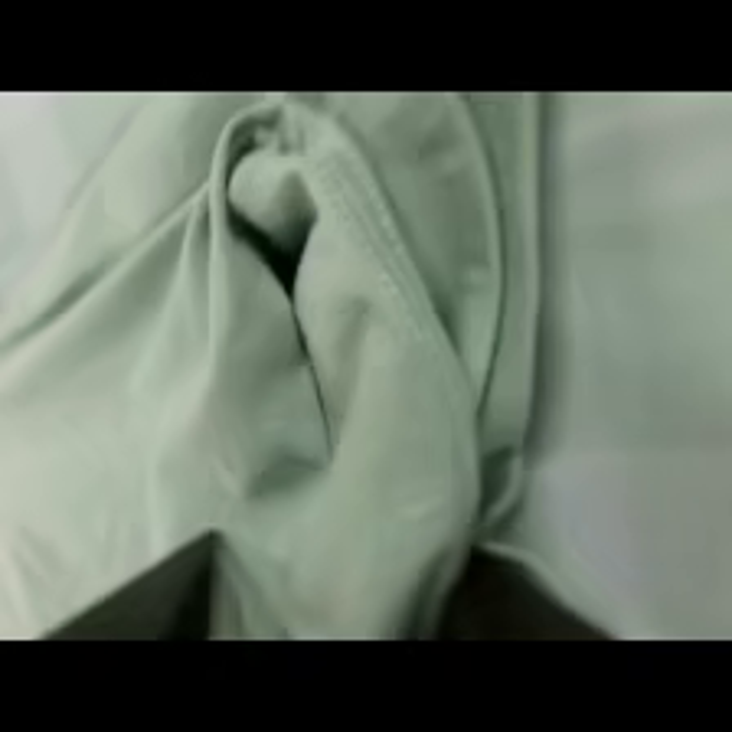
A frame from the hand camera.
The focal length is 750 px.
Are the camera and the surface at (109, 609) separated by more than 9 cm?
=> yep
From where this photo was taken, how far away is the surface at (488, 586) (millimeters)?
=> 157 mm
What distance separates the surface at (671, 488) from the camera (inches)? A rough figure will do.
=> 5 in
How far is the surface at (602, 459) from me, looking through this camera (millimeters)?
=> 127 mm
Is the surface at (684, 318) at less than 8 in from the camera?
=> yep
